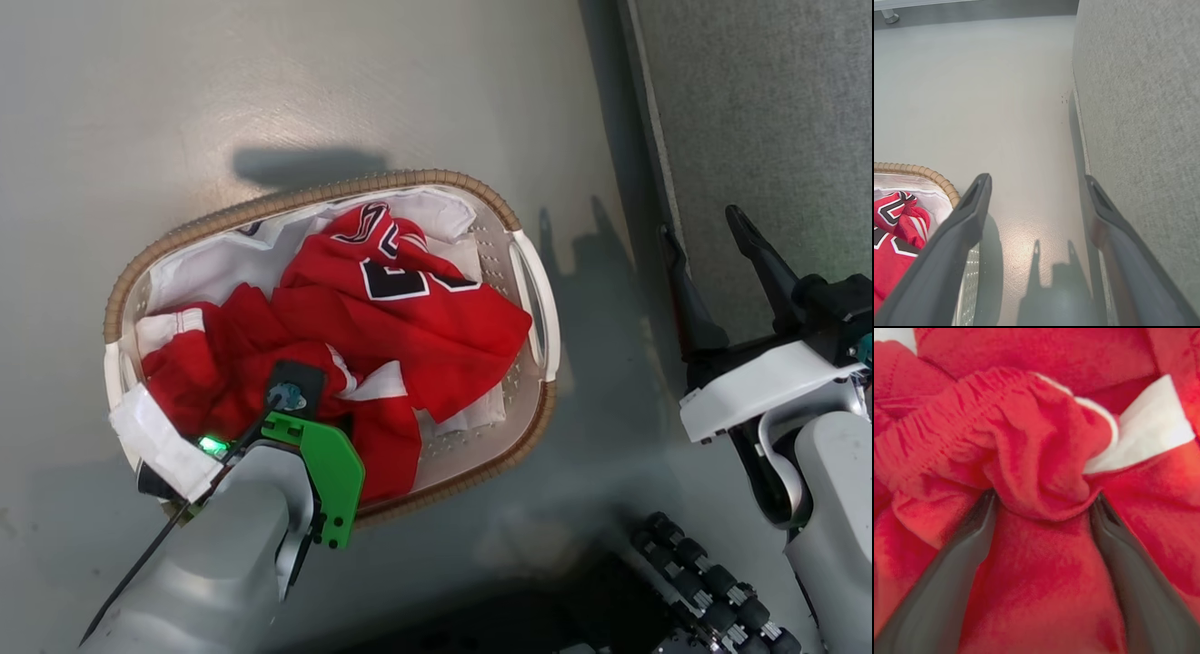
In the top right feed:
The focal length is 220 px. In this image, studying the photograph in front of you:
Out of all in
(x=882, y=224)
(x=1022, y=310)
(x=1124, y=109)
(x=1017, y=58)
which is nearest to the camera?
(x=1124, y=109)

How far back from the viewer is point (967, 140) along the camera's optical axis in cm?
42.9

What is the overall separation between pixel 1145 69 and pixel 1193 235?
4.10 inches

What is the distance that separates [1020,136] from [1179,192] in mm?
336

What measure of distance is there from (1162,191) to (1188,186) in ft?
0.063

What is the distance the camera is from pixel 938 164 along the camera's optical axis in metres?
0.409

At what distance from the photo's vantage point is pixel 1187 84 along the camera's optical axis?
0.114 metres

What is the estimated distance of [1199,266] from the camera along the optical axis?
0.341ft

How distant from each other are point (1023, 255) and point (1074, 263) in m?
0.076

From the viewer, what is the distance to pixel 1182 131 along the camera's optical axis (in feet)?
0.380

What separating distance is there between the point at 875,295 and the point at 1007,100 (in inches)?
15.16

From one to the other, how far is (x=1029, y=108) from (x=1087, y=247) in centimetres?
28.2

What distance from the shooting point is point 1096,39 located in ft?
0.732

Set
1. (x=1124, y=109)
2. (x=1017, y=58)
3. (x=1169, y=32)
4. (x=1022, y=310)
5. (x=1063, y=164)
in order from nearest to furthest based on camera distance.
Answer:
(x=1169, y=32) < (x=1124, y=109) < (x=1022, y=310) < (x=1063, y=164) < (x=1017, y=58)

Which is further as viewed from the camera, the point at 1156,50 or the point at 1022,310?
the point at 1022,310

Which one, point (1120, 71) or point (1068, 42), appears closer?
point (1120, 71)

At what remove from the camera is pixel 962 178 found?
1.301 ft

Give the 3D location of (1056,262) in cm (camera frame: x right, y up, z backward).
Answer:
(2.9, -15.0, -33.6)

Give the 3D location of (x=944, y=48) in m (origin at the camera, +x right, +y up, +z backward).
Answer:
(-0.230, 0.286, -0.532)

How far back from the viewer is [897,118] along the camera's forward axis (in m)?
0.451

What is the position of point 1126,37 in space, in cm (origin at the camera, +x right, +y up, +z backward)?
(6.8, 9.4, -16.7)

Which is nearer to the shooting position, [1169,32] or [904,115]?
[1169,32]

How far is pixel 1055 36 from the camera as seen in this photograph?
1.768 feet
